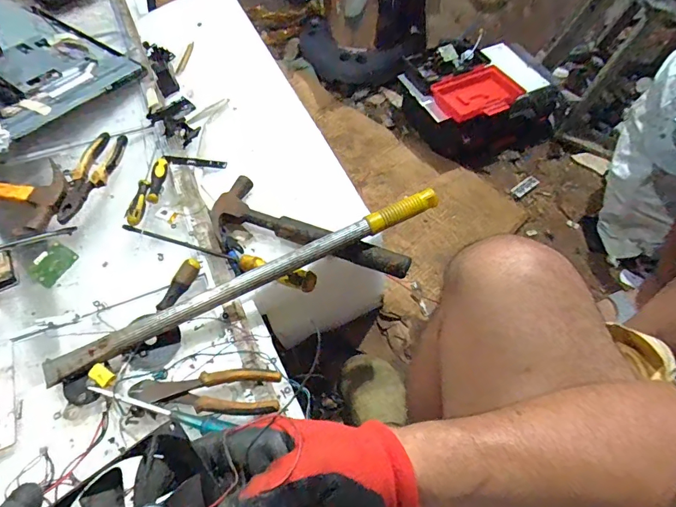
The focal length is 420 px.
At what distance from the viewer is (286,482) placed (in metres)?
0.242

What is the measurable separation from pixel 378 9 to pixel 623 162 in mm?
764

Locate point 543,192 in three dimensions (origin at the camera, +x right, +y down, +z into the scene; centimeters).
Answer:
(53.7, -15.9, 113.4)

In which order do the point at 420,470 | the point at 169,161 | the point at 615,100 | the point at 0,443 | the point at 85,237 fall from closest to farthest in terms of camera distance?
1. the point at 420,470
2. the point at 0,443
3. the point at 85,237
4. the point at 169,161
5. the point at 615,100

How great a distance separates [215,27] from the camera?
873mm

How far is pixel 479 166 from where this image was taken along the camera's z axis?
3.806 feet

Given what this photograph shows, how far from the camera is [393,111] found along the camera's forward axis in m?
1.277

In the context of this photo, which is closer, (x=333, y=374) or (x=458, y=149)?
(x=333, y=374)

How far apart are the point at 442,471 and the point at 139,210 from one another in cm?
52.8

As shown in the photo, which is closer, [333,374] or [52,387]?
[52,387]

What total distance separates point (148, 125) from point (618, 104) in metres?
1.225

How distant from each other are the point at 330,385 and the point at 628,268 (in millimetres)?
769

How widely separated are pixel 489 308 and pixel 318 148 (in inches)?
16.64

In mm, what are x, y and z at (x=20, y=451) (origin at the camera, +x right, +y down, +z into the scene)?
(-351, 219, 437)

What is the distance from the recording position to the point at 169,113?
74.7cm

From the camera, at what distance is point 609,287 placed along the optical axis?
99.2 cm

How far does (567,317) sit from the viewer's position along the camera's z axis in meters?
0.364

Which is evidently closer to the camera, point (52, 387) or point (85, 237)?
point (52, 387)

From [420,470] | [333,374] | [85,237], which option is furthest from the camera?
[333,374]

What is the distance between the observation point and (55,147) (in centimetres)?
69.5

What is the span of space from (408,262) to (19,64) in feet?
2.618

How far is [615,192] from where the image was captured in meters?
0.981

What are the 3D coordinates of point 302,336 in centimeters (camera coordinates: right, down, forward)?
(-7.0, 16.0, 80.3)
